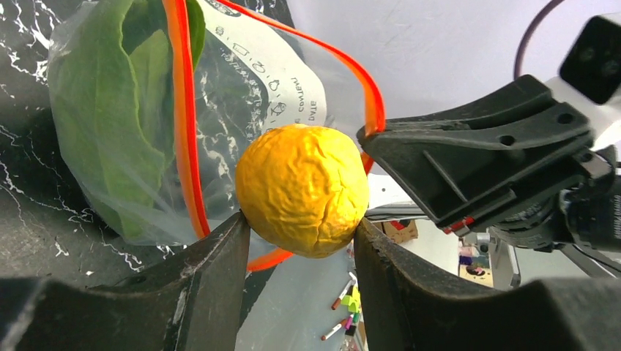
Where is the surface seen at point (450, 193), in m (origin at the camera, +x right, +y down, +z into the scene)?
(0.094, 0.010, 0.204)

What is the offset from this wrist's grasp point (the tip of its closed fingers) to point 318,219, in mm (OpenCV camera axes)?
(7, -4, -33)

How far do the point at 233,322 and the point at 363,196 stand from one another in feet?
0.214

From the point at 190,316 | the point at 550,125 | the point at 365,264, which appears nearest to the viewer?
the point at 190,316

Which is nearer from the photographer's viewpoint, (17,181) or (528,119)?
(528,119)

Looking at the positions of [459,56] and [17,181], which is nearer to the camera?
[17,181]

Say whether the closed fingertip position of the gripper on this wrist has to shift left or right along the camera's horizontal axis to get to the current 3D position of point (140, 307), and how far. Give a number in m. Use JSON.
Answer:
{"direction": "left", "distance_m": 0.023}

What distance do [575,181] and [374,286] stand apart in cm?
17.3

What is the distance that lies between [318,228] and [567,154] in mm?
161

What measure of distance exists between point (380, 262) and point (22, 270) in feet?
0.993

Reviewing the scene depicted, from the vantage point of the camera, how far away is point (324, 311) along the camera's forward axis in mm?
743

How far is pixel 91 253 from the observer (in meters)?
0.298

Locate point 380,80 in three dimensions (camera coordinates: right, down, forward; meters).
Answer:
(0.172, -0.223, 0.719)

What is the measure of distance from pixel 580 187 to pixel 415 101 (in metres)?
0.530

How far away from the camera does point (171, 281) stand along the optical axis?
0.070m

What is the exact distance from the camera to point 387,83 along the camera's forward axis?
28.20 inches

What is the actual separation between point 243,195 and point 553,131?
0.171m

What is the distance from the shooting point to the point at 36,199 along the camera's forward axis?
0.263 m

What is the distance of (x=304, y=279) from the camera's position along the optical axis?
0.665 metres

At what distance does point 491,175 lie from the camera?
0.633ft

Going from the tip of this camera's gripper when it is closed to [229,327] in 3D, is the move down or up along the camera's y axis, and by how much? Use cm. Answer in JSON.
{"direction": "down", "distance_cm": 2.8}

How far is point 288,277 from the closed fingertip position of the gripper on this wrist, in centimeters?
49.2

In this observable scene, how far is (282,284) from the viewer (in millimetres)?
590

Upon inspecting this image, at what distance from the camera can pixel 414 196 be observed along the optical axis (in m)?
0.203

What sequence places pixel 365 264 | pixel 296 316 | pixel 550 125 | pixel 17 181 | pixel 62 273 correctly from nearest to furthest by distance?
pixel 365 264 → pixel 550 125 → pixel 17 181 → pixel 62 273 → pixel 296 316

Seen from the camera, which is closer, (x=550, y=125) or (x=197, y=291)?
(x=197, y=291)

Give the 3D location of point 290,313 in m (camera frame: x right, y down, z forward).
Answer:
(-0.028, 0.261, 0.610)
